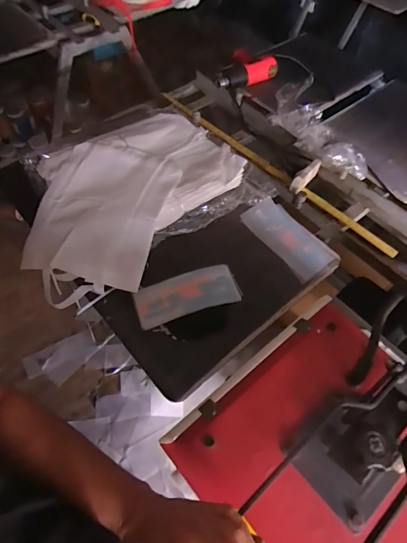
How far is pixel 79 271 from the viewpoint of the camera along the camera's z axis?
32.09 inches

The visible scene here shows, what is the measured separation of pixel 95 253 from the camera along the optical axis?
2.746 ft

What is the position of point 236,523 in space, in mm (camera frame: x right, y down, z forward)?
(34, 256, 373)

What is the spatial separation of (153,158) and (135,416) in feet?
3.372

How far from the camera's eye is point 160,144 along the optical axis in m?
1.050

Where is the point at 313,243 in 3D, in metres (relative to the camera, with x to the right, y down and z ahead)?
(0.294, -0.076, 0.985)

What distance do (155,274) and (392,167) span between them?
88.8 centimetres

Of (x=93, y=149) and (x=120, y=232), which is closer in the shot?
(x=120, y=232)

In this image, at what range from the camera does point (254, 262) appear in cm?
93.3

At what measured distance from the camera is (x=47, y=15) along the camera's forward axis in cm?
141.3

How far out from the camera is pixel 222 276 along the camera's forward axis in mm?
899

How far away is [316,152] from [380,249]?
0.378 metres

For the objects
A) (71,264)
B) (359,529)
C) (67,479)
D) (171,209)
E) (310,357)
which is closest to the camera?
(67,479)

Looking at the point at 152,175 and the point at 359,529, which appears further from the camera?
the point at 152,175

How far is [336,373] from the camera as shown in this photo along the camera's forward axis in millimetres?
594

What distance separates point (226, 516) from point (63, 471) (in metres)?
0.189

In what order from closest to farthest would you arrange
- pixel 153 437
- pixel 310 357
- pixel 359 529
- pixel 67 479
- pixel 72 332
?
pixel 67 479 < pixel 359 529 < pixel 310 357 < pixel 153 437 < pixel 72 332

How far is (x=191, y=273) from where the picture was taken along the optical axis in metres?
0.889

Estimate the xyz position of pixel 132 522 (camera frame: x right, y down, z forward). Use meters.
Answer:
(-0.076, 0.268, 0.392)

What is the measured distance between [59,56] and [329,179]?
115.3 centimetres

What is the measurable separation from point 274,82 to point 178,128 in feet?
1.633

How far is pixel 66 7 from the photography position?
158.7 centimetres

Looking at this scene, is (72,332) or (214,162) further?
(72,332)
